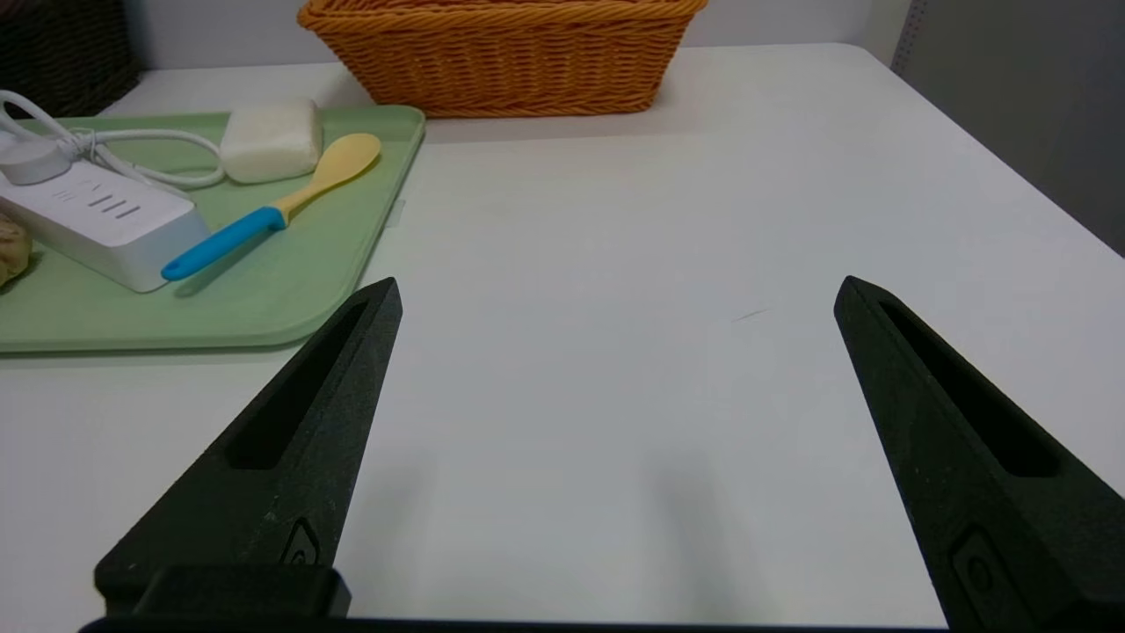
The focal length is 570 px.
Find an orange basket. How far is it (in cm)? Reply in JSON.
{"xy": [462, 58], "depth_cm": 40.9}
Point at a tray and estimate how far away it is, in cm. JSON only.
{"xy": [264, 297], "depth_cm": 29.3}
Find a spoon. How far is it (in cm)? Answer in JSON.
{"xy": [353, 152], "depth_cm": 38.8}
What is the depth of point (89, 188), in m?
0.317
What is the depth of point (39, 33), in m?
0.447
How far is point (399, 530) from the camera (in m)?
0.197
